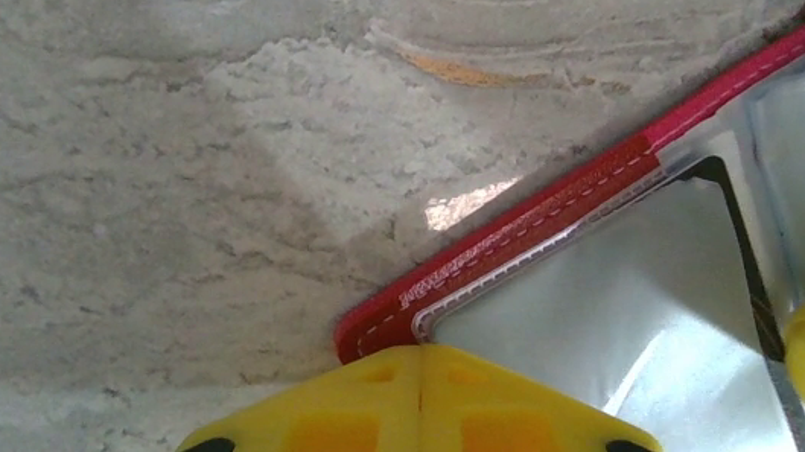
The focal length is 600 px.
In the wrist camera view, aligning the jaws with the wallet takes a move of 3.9 cm to the right and 0.6 cm up.
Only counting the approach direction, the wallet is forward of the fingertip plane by 1.6 cm.
